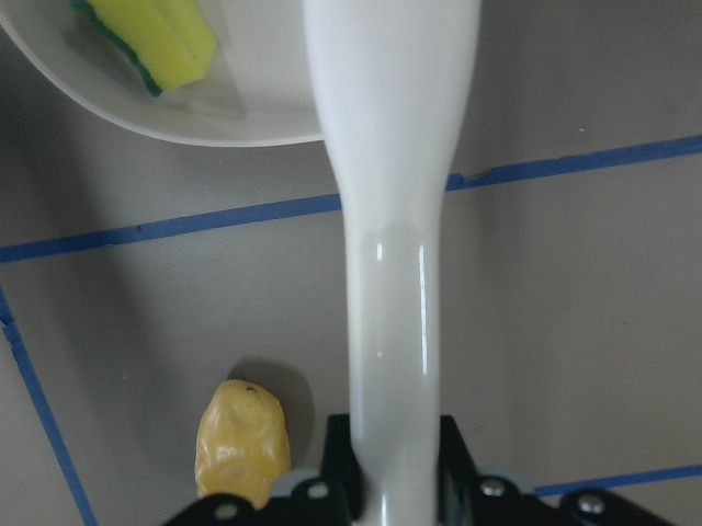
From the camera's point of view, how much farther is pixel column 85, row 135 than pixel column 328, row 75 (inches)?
About 7 in.
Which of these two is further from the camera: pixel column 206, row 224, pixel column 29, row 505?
Pixel column 29, row 505.
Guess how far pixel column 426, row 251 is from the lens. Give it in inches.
About 5 in.
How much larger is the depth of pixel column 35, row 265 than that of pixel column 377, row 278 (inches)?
About 8 in.
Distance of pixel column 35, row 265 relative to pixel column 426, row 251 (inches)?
About 12 in.
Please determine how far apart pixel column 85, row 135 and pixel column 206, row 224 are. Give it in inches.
About 3 in.
